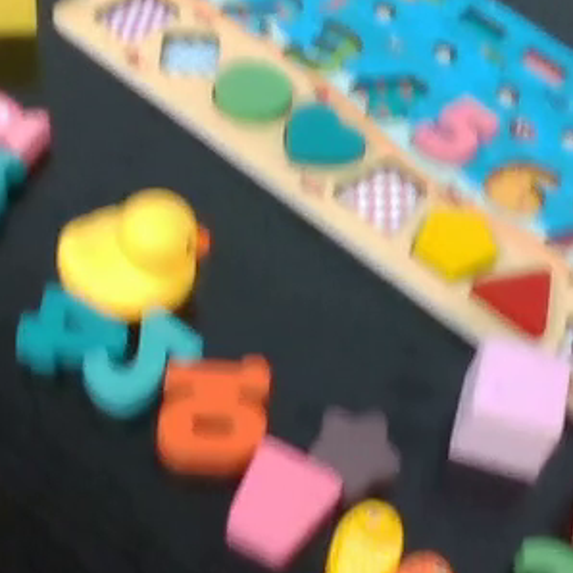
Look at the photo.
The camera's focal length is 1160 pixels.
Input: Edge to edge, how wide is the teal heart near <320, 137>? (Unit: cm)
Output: 3.2
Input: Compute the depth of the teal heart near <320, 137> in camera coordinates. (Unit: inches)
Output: 19.1
